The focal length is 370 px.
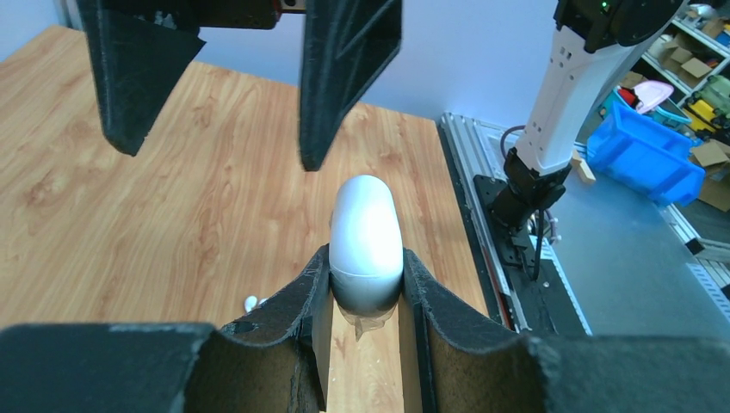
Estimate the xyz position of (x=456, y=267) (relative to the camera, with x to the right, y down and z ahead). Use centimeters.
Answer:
(12.3, 8.2, 53.8)

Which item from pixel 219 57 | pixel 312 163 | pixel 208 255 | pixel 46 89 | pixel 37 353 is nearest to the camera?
pixel 37 353

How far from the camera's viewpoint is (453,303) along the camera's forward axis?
0.298 ft

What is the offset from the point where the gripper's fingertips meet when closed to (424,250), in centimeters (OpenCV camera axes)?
(7.8, 4.1, 39.0)

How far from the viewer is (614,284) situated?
0.624 metres

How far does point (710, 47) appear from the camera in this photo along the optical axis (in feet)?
11.248

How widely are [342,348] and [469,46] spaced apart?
2.049 ft

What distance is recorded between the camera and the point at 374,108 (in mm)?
759

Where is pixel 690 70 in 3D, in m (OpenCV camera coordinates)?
(3.114, -1.368, 3.594)

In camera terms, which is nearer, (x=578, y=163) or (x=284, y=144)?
(x=284, y=144)

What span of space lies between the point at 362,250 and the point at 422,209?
1.618 feet

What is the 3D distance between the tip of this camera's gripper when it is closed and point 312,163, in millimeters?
44

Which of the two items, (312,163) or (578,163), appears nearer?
(312,163)

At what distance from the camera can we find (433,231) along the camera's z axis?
0.571 m

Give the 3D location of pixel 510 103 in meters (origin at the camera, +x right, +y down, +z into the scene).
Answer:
(0.316, -0.242, 0.842)

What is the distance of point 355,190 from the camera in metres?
0.135

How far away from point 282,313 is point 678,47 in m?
5.020

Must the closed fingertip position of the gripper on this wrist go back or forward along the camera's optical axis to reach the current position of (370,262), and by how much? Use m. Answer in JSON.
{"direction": "back", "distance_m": 0.039}

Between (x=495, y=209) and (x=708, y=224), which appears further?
(x=708, y=224)

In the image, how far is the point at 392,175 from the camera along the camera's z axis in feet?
2.082

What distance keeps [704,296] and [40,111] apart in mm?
1112

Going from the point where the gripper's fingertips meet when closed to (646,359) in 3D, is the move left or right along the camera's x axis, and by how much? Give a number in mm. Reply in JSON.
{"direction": "right", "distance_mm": 26}

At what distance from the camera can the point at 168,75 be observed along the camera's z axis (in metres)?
0.156

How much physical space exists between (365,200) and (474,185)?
23.09 inches

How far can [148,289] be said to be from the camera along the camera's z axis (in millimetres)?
382

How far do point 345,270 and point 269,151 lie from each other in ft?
1.654

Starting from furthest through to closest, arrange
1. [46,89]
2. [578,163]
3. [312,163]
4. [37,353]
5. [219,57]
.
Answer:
[578,163]
[219,57]
[46,89]
[312,163]
[37,353]
